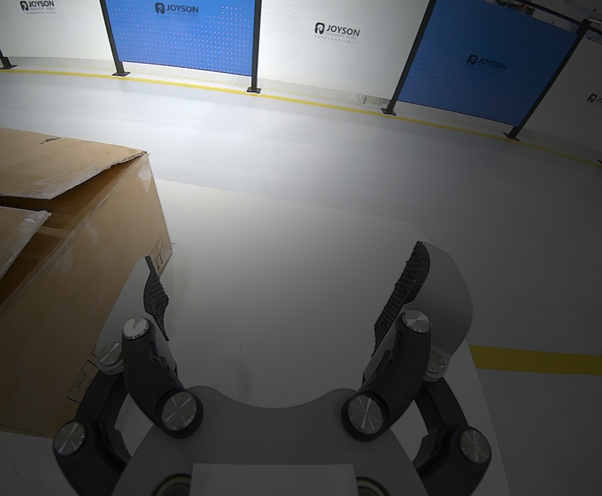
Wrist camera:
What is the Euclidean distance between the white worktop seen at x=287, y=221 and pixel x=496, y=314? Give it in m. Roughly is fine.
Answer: around 1.2 m
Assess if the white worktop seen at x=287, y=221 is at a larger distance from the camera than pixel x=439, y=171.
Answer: no
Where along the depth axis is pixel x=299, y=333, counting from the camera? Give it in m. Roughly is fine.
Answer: around 0.3 m
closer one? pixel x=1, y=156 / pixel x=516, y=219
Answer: pixel x=1, y=156
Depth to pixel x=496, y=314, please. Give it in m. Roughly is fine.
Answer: around 1.1 m
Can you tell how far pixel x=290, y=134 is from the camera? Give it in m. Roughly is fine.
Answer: around 2.0 m
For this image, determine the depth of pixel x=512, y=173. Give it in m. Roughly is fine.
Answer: around 2.1 m
